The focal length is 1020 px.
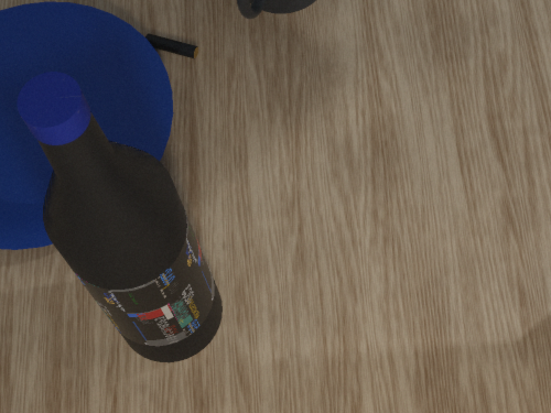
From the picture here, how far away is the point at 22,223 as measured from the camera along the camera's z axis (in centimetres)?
77.9

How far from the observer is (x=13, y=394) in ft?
2.409

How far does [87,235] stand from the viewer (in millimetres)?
550

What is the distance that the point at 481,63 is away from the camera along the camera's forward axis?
2.671ft

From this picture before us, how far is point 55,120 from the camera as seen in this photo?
0.473 m

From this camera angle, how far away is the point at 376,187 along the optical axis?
0.776m

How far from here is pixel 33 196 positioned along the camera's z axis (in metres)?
0.796

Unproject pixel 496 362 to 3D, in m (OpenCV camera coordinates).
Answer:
(0.155, 0.110, 0.710)

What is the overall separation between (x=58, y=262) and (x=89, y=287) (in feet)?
0.554

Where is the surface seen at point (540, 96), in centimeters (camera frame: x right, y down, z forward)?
(20.8, -8.7, 79.7)

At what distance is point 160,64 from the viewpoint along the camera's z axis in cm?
81.2
